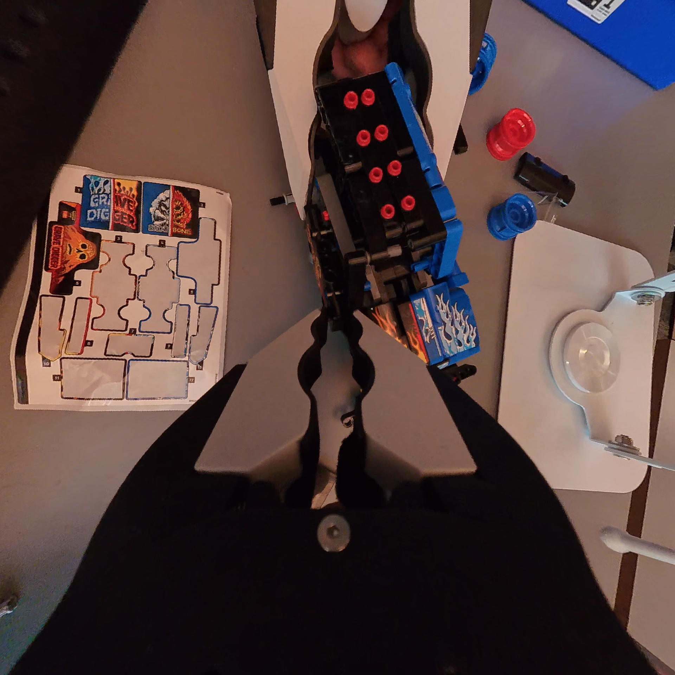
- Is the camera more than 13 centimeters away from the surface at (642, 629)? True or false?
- True
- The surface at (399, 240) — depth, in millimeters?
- 129 millimeters
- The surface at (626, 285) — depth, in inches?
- 10.7 inches
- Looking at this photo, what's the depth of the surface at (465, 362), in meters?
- 0.227 meters
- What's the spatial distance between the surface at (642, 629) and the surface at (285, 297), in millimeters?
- 429 millimeters
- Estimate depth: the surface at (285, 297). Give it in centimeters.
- 19.7 centimeters
